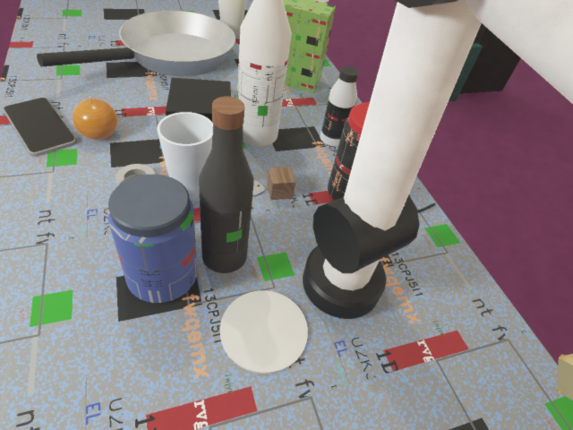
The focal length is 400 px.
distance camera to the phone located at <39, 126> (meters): 0.658
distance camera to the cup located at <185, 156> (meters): 0.528
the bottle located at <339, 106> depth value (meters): 0.679
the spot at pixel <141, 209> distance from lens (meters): 0.400
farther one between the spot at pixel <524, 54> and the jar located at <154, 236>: jar located at <154, 236>
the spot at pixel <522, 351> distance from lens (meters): 0.502
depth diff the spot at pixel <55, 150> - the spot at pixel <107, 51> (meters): -0.125
